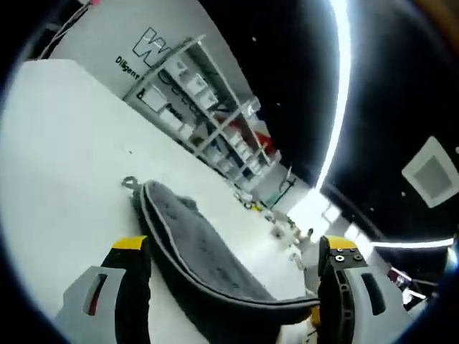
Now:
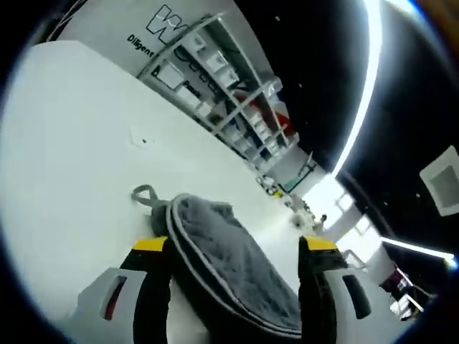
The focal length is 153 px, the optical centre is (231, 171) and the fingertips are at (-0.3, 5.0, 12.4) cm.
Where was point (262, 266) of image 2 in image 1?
[222, 251]
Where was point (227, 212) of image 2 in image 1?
[191, 205]
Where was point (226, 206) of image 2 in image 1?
[191, 201]
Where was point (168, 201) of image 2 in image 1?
[142, 184]
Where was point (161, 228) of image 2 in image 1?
[138, 212]
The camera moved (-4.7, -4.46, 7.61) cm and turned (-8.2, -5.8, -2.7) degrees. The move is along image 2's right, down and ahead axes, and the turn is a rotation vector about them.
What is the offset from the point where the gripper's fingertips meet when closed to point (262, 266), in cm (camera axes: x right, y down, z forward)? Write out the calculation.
Same point in image 1: (222, 251)
Lens distortion: too large to triangulate
Depth by eye ≈ 19.6 cm
Right of the camera ≈ 4.6 cm
Down from the camera ≈ 14.6 cm
Offset = (right, down, depth) − fingertips = (4.6, 14.6, 19.6) − (-0.3, 5.0, 12.4) = (4.9, 9.6, 7.2) cm
Would the fingertips close on that exact spot? no
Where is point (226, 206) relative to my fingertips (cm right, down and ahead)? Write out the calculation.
Same point in image 1: (191, 201)
Lens distortion: small
With the camera's turn undone = (191, 201) rotated by (8.2, 5.8, 2.7) degrees = (207, 177)
Shift in y = 177 − 206 = -29 px
Pixels from centre = 177 − 171 = 6 px
Depth = (focal length × move down − pixels from centre × move ahead) / shift = (153 × (-4.46) − 6 × 7.61) / (-29) = (-682.38 − 45.66) / (-29) = -728.04 / (-29) = 25.1 cm
Right of the camera ≈ -0.8 cm
Down from the camera ≈ 6.0 cm
Offset = (right, down, depth) − fingertips = (-0.8, 6.0, 25.1) − (-0.3, 5.0, 12.4) = (-0.5, 1.0, 12.7) cm
Would the fingertips close on that exact spot? no
